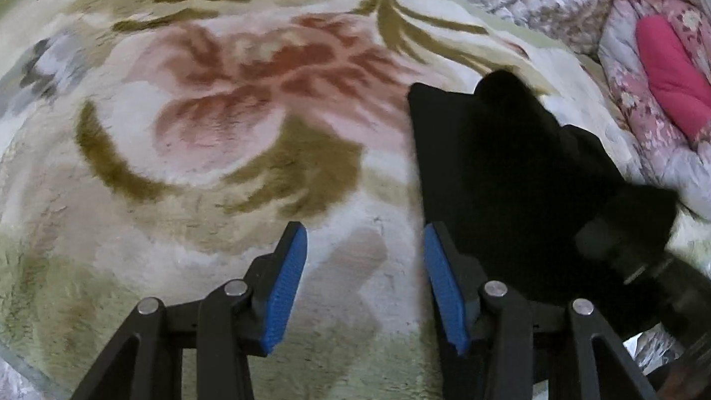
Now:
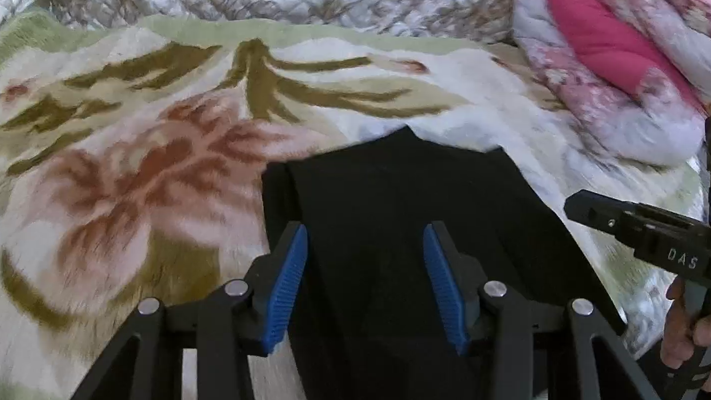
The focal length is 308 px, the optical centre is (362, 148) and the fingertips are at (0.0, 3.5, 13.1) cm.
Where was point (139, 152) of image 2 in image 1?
[270, 46]
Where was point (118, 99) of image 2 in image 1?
out of view
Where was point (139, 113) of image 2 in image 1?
[269, 13]
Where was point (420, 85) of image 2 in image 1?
[526, 67]
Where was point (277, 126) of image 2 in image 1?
[406, 61]
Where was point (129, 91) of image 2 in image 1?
out of view
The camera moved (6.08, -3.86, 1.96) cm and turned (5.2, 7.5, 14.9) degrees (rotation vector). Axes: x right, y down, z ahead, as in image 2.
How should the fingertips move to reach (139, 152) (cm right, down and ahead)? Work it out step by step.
Match in image 1: (270, 46)
Lens distortion: too large to triangulate
Depth ≈ 19.6 cm
Right of the camera ≈ -17.5 cm
Down from the camera ≈ 0.4 cm
From the fingertips = (right, down, depth) - fingertips = (-17.5, 0.4, 19.6) - (0.0, 3.5, 13.1) = (-17.5, -3.1, 6.5) cm
Between the fingers? no
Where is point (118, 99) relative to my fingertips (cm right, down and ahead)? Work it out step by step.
Match in image 1: out of view, so can't triangulate
Depth ≈ 21.8 cm
Right of the camera ≈ -22.8 cm
Down from the camera ≈ -4.5 cm
From the fingertips = (right, down, depth) - fingertips = (-22.8, -4.5, 21.8) - (0.0, 3.5, 13.1) = (-22.8, -8.0, 8.7) cm
Between the fingers? no
